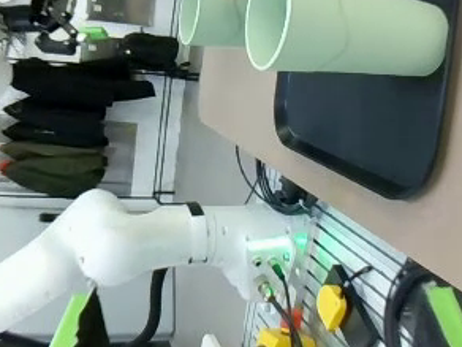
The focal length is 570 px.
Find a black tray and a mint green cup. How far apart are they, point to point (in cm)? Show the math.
Black tray: pixel (364, 125), depth ~ 59.5 cm
Mint green cup: pixel (312, 21), depth ~ 40.9 cm
Difference across the image ~ 10.3 cm
Depth difference = 59.5 - 40.9 = 18.6 cm
Distance = sqrt(difference across the image**2 + depth difference**2) = sqrt(10.3**2 + 18.6**2) = 21.3 cm
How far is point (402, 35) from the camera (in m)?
0.45
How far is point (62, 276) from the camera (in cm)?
91.2
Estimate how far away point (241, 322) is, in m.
3.11
